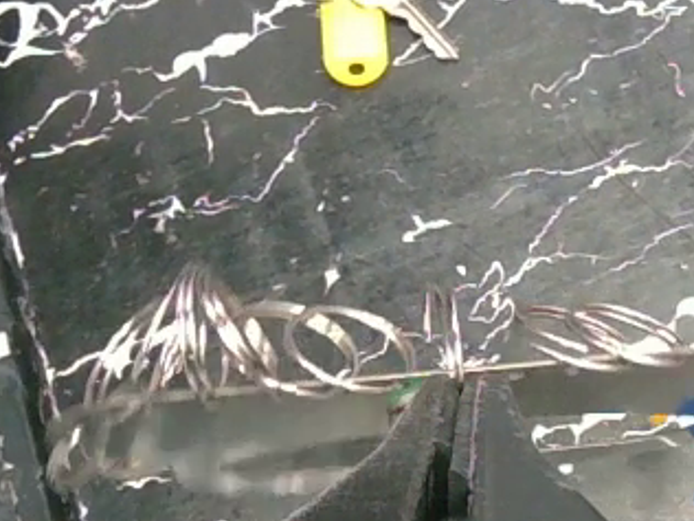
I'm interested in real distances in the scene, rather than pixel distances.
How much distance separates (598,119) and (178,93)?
0.486 ft

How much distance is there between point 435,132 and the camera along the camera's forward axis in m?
0.33

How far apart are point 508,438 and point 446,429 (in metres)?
0.01

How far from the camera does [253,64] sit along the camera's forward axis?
1.152 feet

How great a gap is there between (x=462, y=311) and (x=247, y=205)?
8.3 cm

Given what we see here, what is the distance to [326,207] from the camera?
0.33 m

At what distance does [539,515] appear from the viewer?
0.09 metres

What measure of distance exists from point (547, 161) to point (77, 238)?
0.529 ft

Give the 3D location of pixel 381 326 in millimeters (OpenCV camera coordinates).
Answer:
(12, 21, 310)

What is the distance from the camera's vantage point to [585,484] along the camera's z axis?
0.930ft

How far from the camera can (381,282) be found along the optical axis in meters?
0.32

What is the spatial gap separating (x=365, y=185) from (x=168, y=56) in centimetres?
9.0

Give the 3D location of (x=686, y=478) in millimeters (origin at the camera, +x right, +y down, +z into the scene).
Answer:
(103, 67, 277)

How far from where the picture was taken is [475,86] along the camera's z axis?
33.2 cm

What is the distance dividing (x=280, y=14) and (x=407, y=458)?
0.28m

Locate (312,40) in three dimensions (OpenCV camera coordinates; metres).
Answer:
(-0.011, -0.078, 0.350)

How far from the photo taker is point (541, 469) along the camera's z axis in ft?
0.33

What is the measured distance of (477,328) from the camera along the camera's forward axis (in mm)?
305
